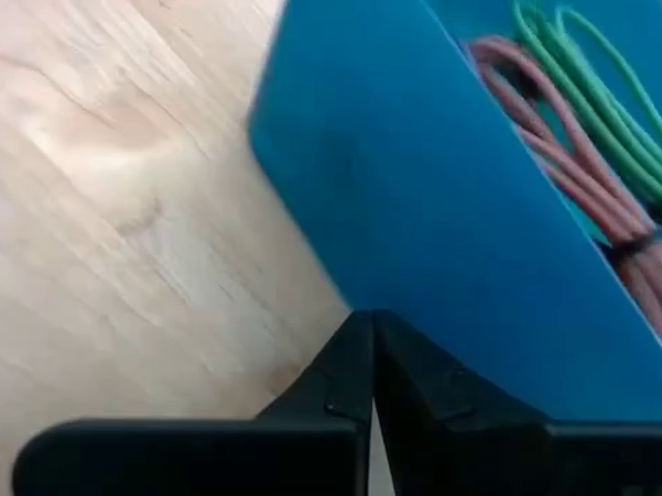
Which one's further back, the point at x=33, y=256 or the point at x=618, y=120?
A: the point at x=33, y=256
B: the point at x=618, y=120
B
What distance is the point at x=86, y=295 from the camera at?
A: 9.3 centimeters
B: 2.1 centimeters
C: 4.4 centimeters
A
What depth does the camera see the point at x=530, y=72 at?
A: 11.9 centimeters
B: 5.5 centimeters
A
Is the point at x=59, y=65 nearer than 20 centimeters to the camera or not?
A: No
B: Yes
B
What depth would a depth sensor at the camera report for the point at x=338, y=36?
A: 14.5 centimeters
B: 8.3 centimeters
B
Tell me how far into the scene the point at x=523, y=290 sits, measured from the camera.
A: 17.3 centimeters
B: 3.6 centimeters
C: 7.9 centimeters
C
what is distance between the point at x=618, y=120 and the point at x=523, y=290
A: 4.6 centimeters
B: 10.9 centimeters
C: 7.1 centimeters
C
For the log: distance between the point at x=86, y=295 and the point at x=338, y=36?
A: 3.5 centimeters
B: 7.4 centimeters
B
